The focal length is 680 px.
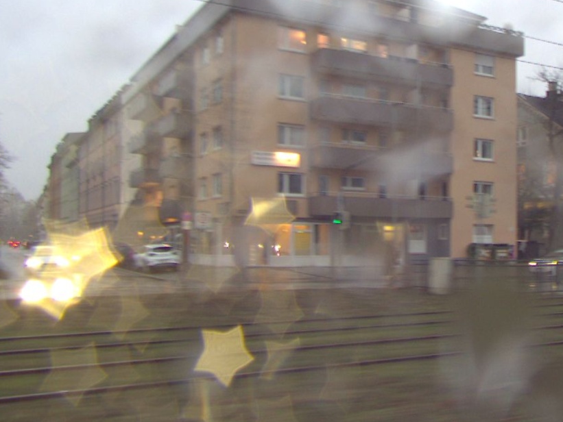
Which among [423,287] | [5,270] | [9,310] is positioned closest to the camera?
[9,310]

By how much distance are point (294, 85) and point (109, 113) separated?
39322 millimetres

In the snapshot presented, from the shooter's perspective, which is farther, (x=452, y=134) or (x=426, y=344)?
(x=452, y=134)

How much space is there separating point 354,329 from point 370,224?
3117 centimetres

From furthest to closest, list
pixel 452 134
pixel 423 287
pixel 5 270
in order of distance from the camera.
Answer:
pixel 452 134 → pixel 5 270 → pixel 423 287

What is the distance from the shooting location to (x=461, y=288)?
19.1 m

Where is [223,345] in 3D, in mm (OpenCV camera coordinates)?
(-817, 1874, 9956)

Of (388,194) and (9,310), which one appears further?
(388,194)

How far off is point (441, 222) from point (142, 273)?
1902 centimetres

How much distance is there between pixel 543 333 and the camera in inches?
418

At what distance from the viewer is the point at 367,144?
138 ft

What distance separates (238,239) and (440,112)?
592 inches

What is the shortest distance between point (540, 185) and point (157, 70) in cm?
3166

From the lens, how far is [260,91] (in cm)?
3950

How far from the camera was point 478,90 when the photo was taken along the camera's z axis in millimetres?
44008

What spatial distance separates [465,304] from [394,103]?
2743 centimetres

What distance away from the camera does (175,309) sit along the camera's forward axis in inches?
568

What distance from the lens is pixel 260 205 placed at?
128 ft

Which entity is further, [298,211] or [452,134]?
[452,134]

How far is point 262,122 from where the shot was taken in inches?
1555

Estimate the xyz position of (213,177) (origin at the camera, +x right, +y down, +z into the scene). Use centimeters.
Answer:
(-401, -198, 4265)

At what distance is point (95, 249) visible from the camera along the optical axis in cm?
5352

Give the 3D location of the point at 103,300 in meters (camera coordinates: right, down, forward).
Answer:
(-3.90, 1.93, 15.88)
